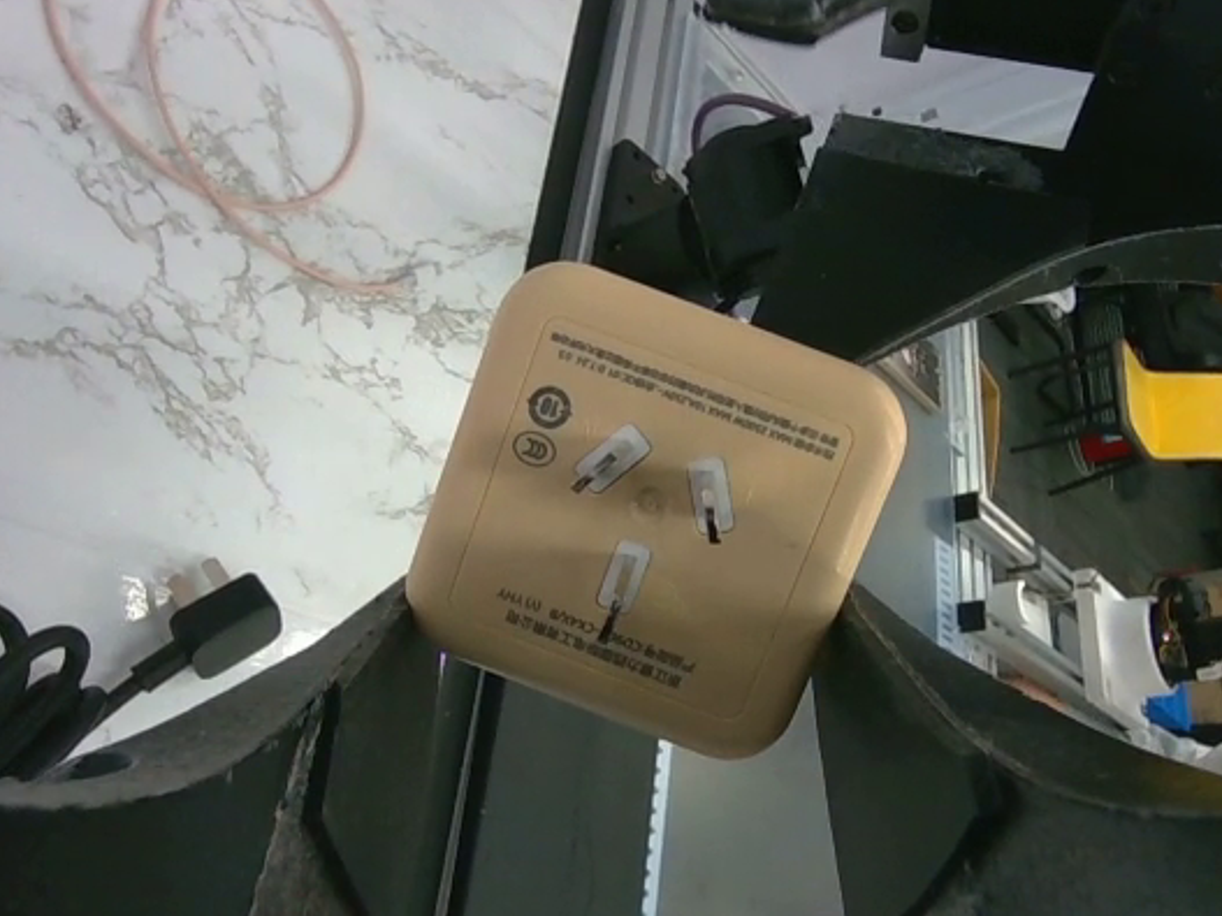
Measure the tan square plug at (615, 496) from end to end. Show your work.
Real size ≈ 5.5 cm
Opposite edges: (456, 436), (848, 586)
Size in pixels = sqrt((848 - 456)^2 + (586 - 436)^2) = 420 px
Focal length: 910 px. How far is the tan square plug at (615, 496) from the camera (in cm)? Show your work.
Distance = focal length * real size / size in pixels = 910 * 5.5 / 420 = 11.9 cm
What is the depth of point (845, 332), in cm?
18.4
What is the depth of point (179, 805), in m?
0.059
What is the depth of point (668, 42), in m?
0.707
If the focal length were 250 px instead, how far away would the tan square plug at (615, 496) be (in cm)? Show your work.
Distance = focal length * real size / size in pixels = 250 * 5.5 / 420 = 3.3 cm
